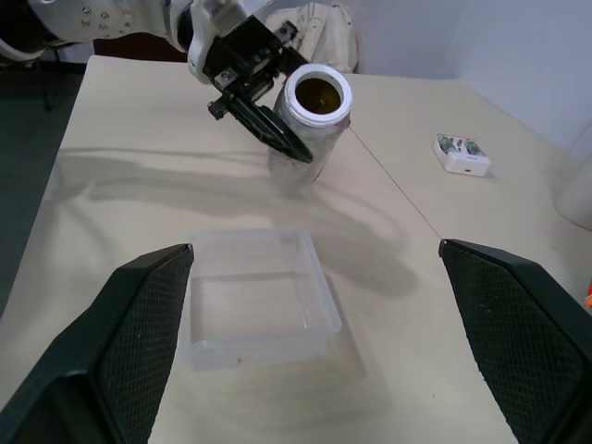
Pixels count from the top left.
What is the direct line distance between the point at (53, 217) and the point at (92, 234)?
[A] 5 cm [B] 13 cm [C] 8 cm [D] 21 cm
A
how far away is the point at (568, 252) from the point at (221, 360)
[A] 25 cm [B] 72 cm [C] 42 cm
C
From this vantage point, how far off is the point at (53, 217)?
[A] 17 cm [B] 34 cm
B
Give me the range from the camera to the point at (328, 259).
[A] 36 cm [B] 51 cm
A
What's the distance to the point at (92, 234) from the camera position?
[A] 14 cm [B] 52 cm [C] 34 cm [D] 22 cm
C
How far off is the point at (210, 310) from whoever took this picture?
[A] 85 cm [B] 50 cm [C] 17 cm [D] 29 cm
D
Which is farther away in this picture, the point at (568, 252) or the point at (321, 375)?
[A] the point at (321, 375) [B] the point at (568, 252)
B
